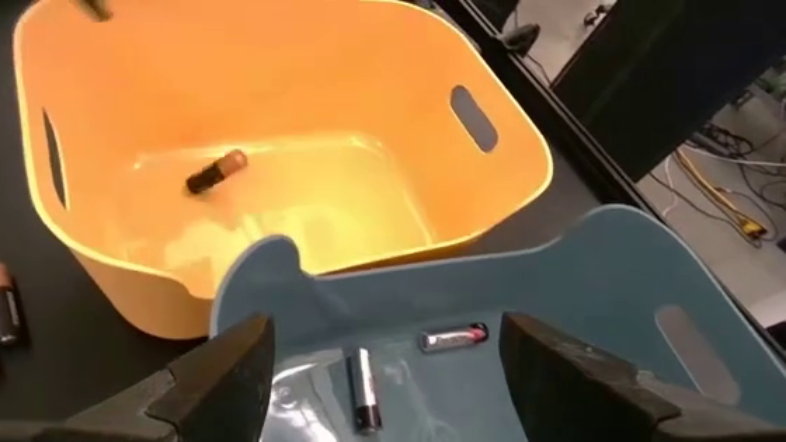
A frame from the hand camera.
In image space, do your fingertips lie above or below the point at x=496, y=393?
above
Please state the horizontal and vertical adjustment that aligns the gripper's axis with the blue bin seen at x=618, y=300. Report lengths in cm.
right 17.1 / down 7.7
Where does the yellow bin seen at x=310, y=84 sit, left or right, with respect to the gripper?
left
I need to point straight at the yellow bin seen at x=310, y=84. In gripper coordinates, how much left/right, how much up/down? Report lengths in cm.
left 3.5 / up 5.5
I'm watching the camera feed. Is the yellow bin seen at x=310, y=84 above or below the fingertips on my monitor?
above
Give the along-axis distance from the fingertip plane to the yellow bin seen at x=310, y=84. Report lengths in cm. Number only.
29.4
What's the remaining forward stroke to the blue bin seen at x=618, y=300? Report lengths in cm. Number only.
17.2
